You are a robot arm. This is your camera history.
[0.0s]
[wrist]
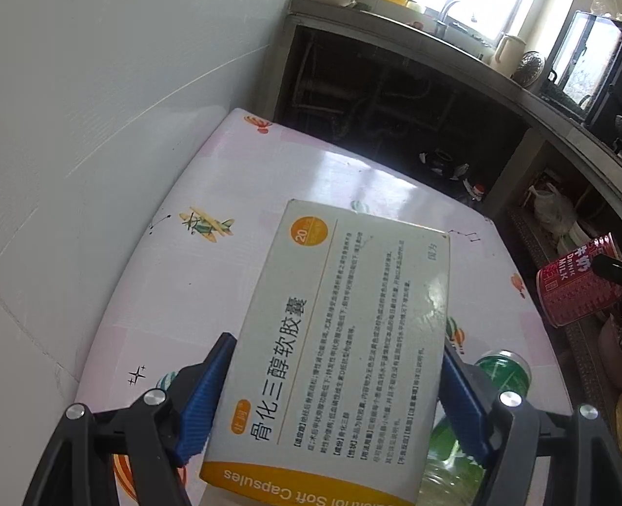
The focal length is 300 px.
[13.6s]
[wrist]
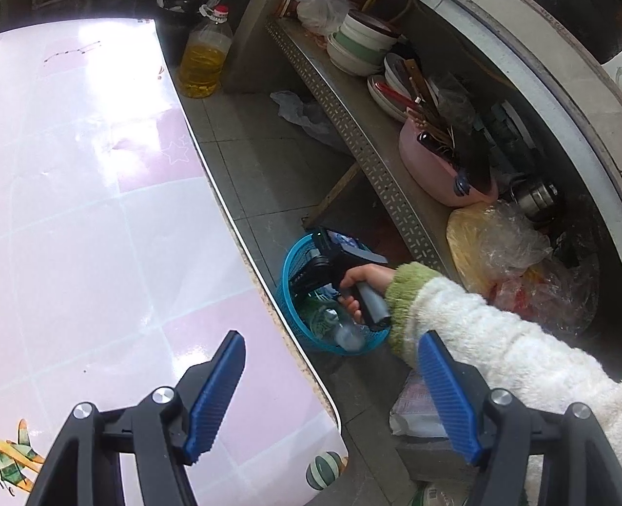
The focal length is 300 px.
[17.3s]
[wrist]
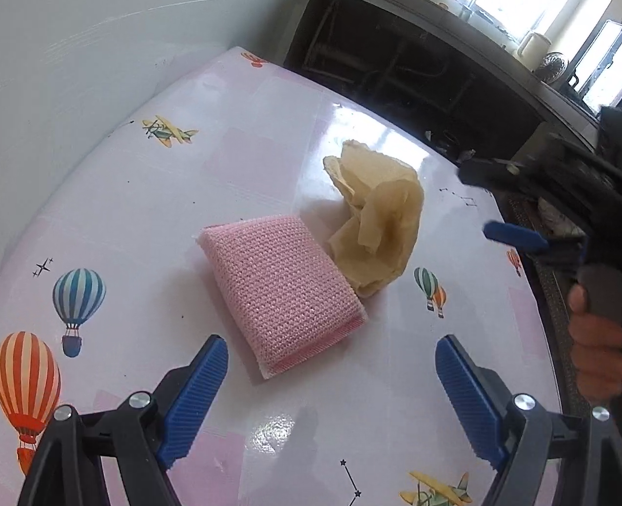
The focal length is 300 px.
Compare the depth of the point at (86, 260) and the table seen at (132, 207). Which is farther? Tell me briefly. Farther: the table seen at (132, 207)
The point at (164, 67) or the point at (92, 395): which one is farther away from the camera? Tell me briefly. Looks like the point at (164, 67).
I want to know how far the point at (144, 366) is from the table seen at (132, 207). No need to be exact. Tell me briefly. Approximately 131 mm.
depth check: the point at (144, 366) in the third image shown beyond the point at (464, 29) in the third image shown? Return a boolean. false
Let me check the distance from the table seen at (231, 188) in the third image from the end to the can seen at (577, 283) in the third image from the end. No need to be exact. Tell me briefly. Roughly 414 mm in a straight line.
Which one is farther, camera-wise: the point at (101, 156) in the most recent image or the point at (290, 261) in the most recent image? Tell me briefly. Farther: the point at (101, 156) in the most recent image
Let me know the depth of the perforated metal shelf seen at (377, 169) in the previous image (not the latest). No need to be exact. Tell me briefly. 585 mm from the camera.
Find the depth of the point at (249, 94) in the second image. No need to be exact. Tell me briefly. Somewhere near 1055 mm.
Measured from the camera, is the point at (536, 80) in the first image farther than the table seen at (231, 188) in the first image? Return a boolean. true
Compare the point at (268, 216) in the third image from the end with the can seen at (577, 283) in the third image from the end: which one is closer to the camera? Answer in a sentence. I'd say the can seen at (577, 283) in the third image from the end.
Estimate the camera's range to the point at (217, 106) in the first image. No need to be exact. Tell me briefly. Depth: 523 mm.
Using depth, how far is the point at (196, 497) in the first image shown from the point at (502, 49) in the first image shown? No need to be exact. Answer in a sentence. The distance is about 1924 mm.
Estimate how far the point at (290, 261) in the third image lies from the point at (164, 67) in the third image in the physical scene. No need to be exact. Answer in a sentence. They're about 372 mm apart.
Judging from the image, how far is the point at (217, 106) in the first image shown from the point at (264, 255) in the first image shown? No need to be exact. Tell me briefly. Close to 374 mm.
